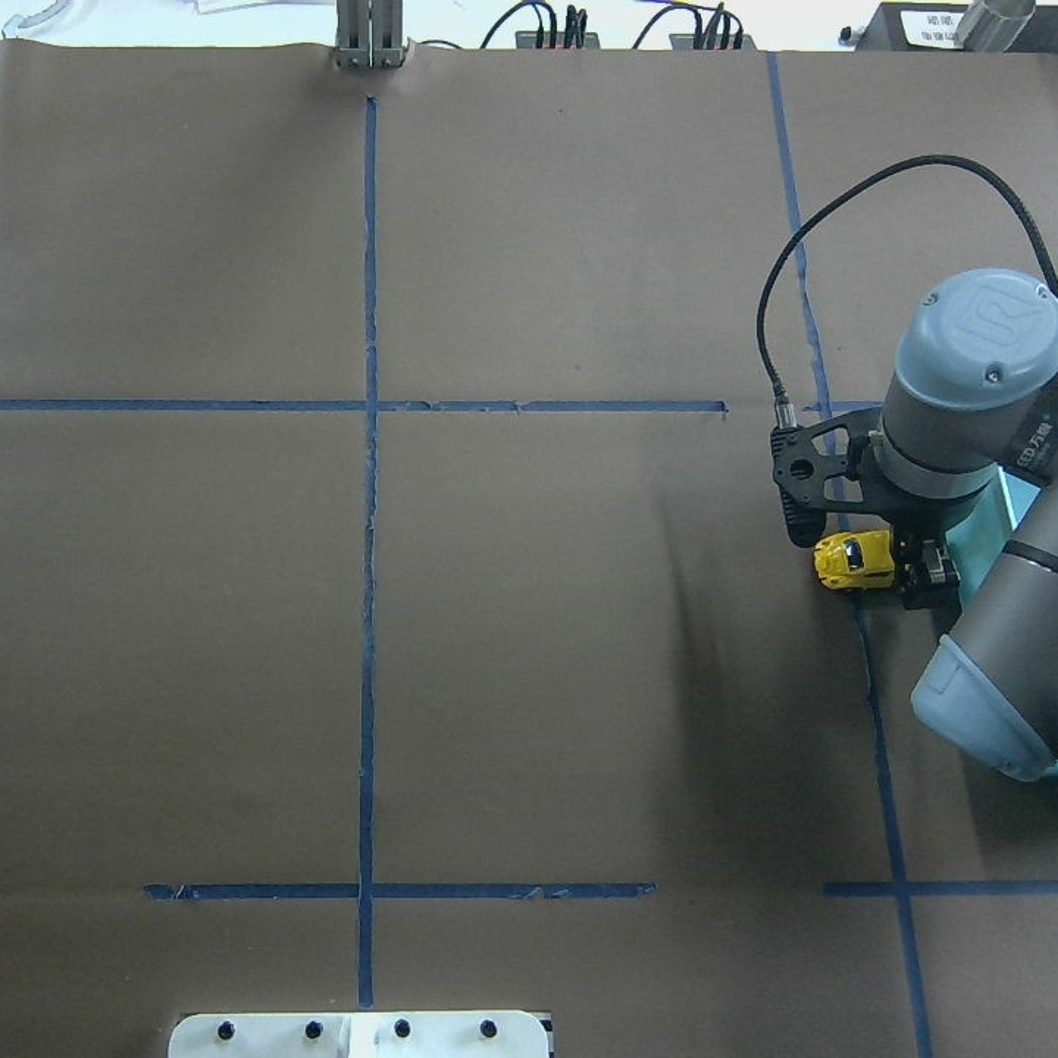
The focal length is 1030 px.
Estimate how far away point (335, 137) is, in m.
0.998
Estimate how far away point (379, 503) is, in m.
0.865
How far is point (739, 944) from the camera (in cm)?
74.5
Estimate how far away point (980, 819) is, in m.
0.784
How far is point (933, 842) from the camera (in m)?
0.770
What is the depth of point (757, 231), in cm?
96.8
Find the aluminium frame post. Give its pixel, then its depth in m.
(369, 33), 0.993 m
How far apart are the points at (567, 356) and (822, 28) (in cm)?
61.5
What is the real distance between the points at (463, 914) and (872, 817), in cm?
32.0
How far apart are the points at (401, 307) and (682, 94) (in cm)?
37.2
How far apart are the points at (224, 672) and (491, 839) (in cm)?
24.4
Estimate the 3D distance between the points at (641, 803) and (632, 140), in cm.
62.6
